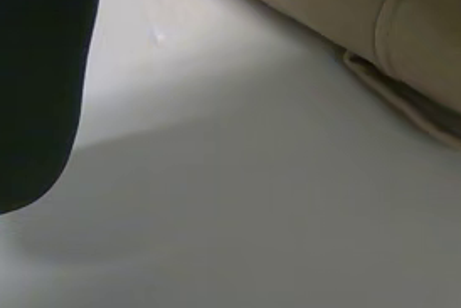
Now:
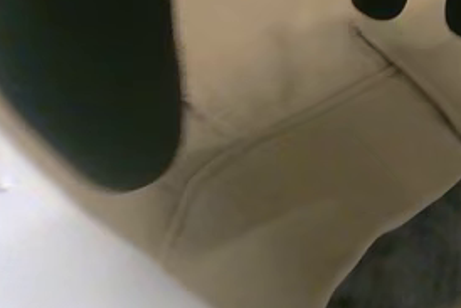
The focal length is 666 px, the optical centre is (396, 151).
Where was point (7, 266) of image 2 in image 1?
[184, 105]
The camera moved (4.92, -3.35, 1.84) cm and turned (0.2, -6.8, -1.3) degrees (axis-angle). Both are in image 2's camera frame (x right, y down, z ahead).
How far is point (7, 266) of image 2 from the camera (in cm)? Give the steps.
Match in image 1: (184, 105)
Lens distortion: small
Without the rotation = (184, 105) rotated by (-0.2, 6.8, 1.3) degrees = (269, 105)
Shift in x = 269 - 7 = 262 px
Pixels from centre = 269 - 396 = -127 px
Depth = (focal length × move right - pixels from centre × move ahead) / shift = (666 × 4.92 - (-127) × 1.84) / 262 = (3276.72 - (-233.68)) / 262 = 3510.4 / 262 = 13.4 cm
